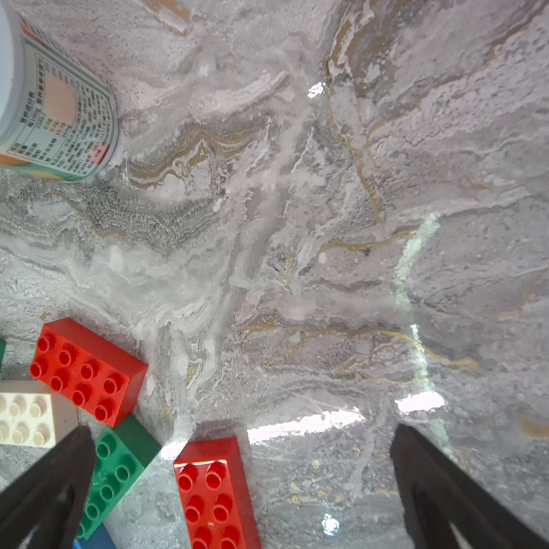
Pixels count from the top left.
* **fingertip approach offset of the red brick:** 3 centimeters
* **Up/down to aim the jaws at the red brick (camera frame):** Down
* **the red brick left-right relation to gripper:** Left
